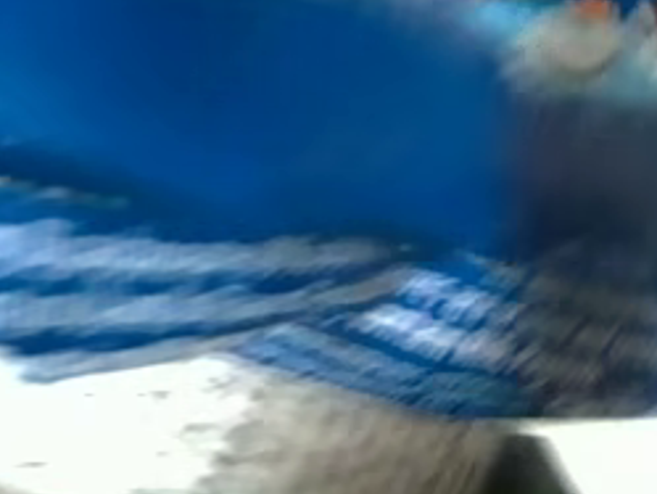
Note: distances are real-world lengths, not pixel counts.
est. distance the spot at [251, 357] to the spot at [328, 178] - 17 millimeters
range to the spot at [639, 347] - 81 millimeters
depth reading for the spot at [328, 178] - 65 millimeters
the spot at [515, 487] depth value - 75 millimeters
